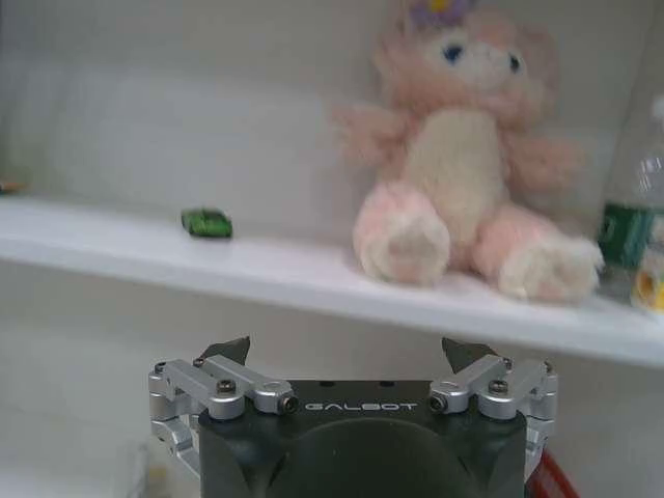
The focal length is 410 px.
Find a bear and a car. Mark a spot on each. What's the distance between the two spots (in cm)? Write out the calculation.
Bear: at (457, 167), depth ≈ 36.9 cm
Car: at (205, 222), depth ≈ 37.8 cm
Gap across the image ≈ 23.6 cm
Depth gap = 37.8 − 36.9 = 0.9 cm
Total distance = √(gap across the image² + depth gap²) = √(23.6² + 0.9²) = 23.6 cm
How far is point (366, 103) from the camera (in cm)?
48.7
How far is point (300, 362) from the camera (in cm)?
56.4
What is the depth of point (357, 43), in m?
0.47
